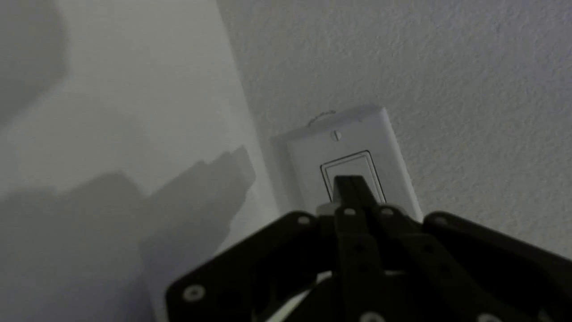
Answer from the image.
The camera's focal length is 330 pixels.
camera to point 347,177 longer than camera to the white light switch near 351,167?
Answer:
No
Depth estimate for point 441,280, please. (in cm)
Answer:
About 8.4 cm
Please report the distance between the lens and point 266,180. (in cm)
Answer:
About 23.0 cm
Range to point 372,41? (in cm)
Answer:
About 21.3 cm
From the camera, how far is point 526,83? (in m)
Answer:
About 0.191 m
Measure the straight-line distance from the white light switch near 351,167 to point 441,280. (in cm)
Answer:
About 13.3 cm
